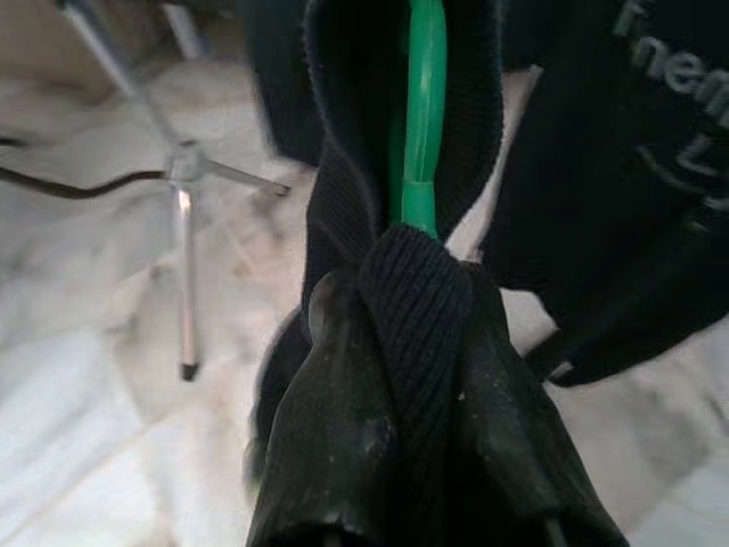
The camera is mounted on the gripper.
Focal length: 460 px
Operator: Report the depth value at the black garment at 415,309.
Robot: It's roughly 0.063 m from the lens.
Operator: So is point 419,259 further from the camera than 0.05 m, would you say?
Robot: yes
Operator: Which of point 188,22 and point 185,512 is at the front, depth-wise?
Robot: The closer one is point 185,512.
